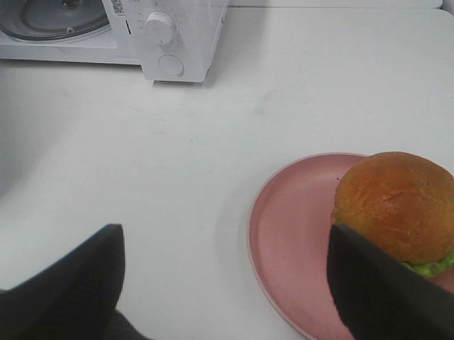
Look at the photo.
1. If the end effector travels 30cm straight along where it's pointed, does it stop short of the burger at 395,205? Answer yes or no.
no
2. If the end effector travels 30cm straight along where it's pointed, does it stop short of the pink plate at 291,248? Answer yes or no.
no
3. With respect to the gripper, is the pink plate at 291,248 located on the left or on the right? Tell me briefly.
The pink plate at 291,248 is positioned to the gripper's right.
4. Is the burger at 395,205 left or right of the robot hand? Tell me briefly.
The burger at 395,205 lies to the gripper's right.
